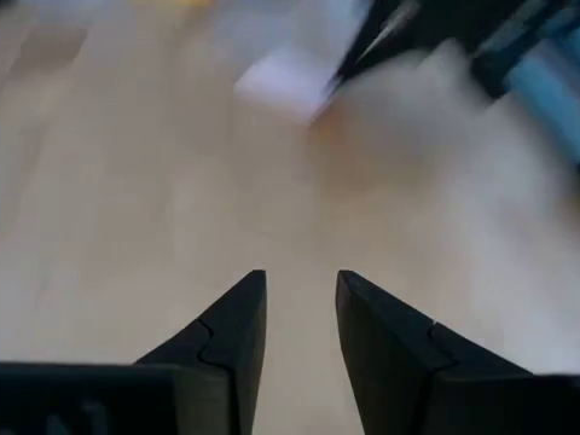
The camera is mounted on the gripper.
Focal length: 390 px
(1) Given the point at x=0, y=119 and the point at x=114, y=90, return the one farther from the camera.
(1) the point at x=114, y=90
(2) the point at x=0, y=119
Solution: (1)
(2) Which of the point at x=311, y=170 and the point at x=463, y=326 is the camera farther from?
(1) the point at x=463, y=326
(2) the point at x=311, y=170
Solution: (2)
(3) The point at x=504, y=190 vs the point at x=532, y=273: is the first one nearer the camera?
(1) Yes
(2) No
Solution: (2)
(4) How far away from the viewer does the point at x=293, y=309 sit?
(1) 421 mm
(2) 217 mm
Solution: (2)
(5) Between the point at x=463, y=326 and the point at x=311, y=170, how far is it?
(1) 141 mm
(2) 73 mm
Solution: (1)
